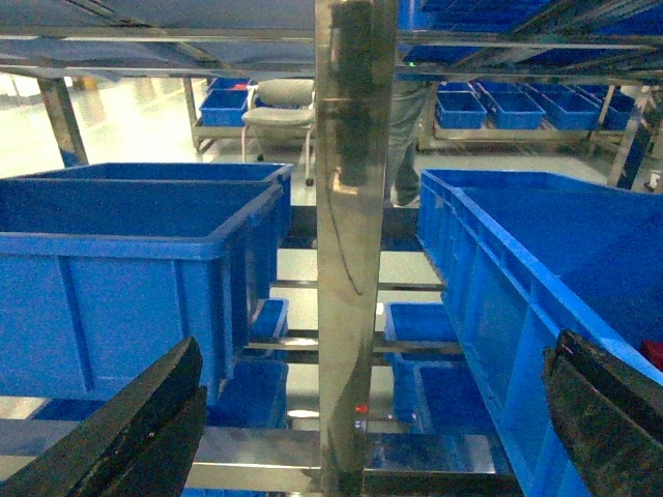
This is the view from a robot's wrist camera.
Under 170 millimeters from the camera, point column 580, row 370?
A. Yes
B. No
A. Yes
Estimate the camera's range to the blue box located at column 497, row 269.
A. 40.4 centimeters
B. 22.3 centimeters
A. 40.4 centimeters
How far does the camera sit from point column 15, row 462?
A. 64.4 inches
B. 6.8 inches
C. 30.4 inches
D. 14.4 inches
D. 14.4 inches
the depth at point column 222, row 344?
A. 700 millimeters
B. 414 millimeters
B. 414 millimeters
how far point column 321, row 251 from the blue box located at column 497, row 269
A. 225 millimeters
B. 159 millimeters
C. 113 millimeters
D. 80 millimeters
A. 225 millimeters
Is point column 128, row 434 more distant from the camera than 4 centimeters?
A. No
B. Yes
B. Yes
